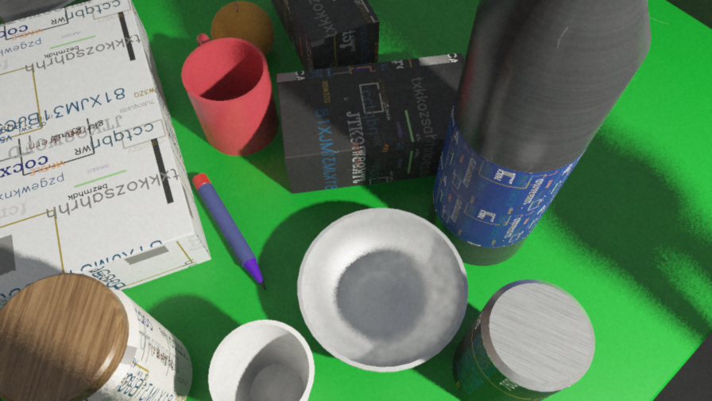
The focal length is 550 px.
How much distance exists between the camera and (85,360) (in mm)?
296

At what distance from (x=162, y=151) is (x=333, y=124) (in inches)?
5.64

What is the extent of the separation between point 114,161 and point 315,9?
0.222 m

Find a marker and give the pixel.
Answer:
(228,227)

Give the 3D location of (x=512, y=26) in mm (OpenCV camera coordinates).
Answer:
(75, -83, 264)

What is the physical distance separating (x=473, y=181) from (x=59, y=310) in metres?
0.259

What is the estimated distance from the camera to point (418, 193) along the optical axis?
1.649 feet

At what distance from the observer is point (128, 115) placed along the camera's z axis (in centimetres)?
47.6

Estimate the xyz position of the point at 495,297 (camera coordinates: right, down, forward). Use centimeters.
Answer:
(8.4, 5.8, 33.3)

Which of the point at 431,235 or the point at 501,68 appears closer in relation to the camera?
the point at 501,68

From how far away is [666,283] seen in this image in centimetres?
46.2

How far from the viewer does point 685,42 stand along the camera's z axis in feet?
1.920

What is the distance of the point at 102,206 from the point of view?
1.428ft

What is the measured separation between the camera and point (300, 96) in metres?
0.478

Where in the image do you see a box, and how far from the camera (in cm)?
[366,121], 46.5 cm

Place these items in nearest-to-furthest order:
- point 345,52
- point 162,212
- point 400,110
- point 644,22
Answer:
point 644,22 < point 162,212 < point 400,110 < point 345,52

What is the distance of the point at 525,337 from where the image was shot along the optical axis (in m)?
0.320

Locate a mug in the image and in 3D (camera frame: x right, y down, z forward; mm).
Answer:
(229, 80), at (-121, -114, 530)

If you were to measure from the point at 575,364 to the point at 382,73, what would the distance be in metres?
0.288

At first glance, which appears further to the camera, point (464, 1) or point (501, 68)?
point (464, 1)

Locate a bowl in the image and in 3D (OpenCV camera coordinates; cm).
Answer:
[382,290], at (2.2, 7.4, 45.6)
